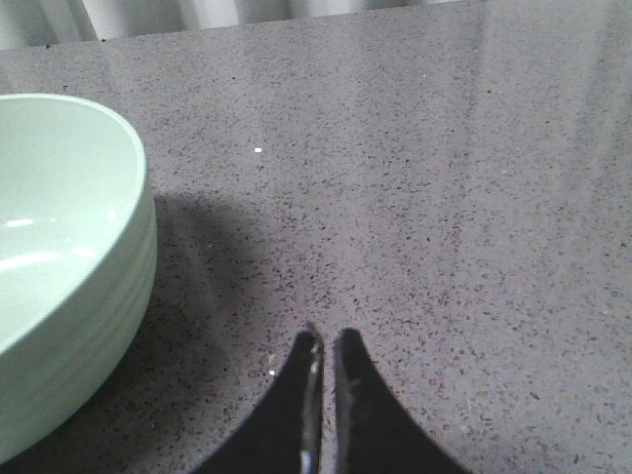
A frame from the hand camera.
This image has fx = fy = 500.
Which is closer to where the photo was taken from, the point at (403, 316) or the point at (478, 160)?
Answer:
the point at (403, 316)
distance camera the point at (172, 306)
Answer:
around 27.4 cm
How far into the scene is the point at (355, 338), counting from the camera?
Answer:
around 10.6 cm
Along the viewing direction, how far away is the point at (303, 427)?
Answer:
around 7.6 cm
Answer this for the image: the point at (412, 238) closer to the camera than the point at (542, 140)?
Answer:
yes
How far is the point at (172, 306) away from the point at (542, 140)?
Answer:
around 26.5 cm
